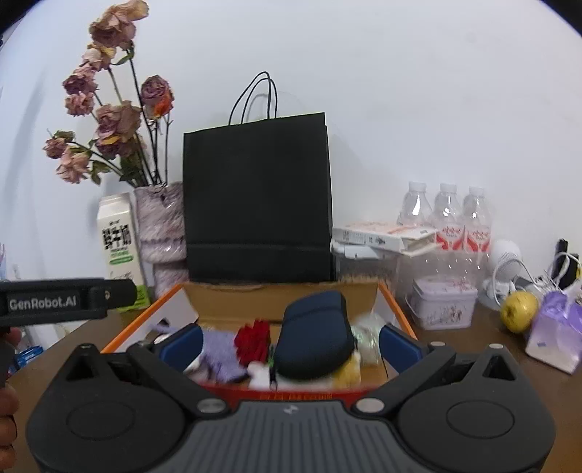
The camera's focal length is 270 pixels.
<question>Which has the larger depth value, the surface at 362,90 or the surface at 257,390?</question>
<answer>the surface at 362,90</answer>
<question>Find the depth of the surface at 210,338.</question>
<answer>31.8 centimeters</answer>
<question>I'm wondering how far the surface at 345,249 is from the surface at 168,156.</question>
<answer>43.9 centimeters</answer>
<question>Where along the depth axis is the surface at 345,249, counting from the camera?</question>
<answer>39.6 centimeters</answer>
<question>please estimate depth for the surface at 168,156</question>
<answer>52.9 centimeters</answer>
<question>The surface at 374,356: less than 20 centimeters from camera?</question>
<answer>no</answer>
<question>Compute the depth of the surface at 299,245 in camera coordinates.</question>
<answer>41.0 centimeters</answer>
